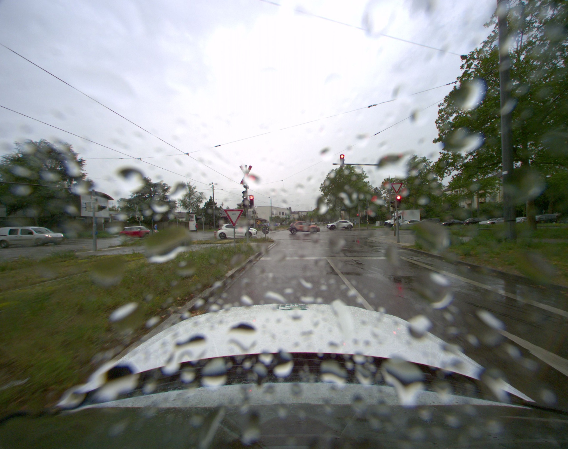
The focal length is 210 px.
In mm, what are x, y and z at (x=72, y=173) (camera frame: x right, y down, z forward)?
(-41926, -9469, 41343)

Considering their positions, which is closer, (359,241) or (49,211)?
(359,241)

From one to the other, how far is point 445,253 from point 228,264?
8.64m

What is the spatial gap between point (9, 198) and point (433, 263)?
174 ft

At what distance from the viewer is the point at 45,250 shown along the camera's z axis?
9024 mm

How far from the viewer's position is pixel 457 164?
18446 mm

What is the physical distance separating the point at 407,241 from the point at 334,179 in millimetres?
41735

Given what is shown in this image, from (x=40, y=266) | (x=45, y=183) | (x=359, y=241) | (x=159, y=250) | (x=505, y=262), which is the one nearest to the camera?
(x=505, y=262)

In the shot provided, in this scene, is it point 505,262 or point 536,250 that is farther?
point 536,250

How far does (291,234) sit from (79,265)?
63.0ft

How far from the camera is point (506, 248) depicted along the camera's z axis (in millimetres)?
7723

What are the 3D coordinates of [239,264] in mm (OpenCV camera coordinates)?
(-1636, 1358, 7119)

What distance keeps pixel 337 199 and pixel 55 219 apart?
193 feet

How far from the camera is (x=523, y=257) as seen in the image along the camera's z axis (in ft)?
21.6

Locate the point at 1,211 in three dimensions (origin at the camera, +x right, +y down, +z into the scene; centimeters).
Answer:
(-5690, -236, 4224)

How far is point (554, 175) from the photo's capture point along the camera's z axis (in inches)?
1603

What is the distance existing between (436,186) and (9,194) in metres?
71.3

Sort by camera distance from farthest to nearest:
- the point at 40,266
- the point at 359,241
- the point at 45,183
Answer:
the point at 45,183 → the point at 359,241 → the point at 40,266

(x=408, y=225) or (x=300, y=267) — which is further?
(x=408, y=225)

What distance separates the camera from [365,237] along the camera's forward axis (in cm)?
1928

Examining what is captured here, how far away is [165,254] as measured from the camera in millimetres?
10312

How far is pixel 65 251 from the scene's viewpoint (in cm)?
995

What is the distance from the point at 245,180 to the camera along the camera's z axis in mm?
13956
